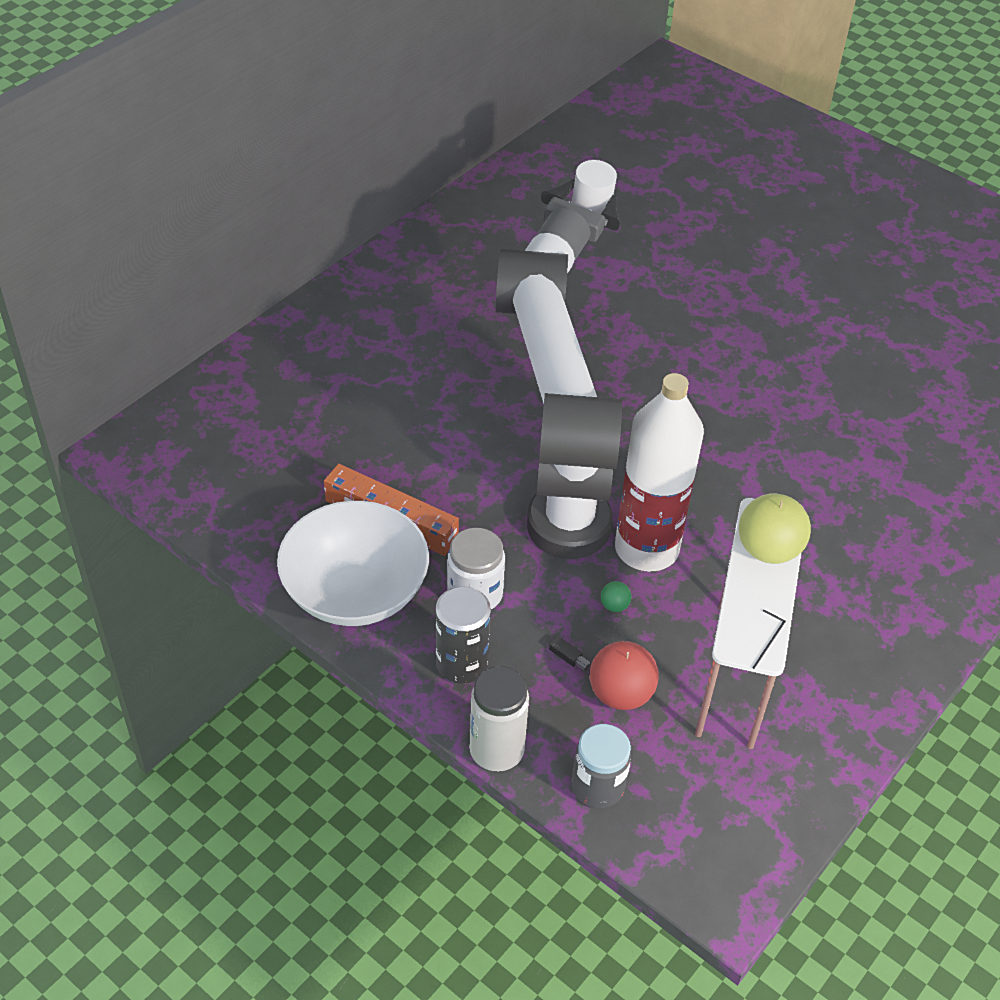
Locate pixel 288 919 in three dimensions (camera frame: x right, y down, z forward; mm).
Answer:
(-367, 728, 2520)

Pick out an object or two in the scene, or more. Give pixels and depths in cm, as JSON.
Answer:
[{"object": "bottle", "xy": [659, 478], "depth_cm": 179.8}, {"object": "box", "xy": [380, 493], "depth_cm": 195.4}]

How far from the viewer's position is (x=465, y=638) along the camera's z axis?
1.734m

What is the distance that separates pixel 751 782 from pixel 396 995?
98.2 centimetres

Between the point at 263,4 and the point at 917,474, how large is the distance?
1105mm

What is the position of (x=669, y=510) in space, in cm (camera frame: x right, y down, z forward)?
(21.6, 1.3, 184.6)

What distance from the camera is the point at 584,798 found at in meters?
1.694

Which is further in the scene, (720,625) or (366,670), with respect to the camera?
(366,670)

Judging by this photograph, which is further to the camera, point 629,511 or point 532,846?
point 532,846

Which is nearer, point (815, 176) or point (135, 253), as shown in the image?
point (135, 253)

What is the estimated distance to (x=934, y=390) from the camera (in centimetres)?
218.1

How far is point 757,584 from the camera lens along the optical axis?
168.4cm

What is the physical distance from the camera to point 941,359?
2.226 meters

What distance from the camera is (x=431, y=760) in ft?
8.970

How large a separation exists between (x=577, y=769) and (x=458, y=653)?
20.6cm

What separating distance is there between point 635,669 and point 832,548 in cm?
39.4

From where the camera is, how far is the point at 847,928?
8.343ft

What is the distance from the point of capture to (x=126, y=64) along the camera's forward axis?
5.803 ft
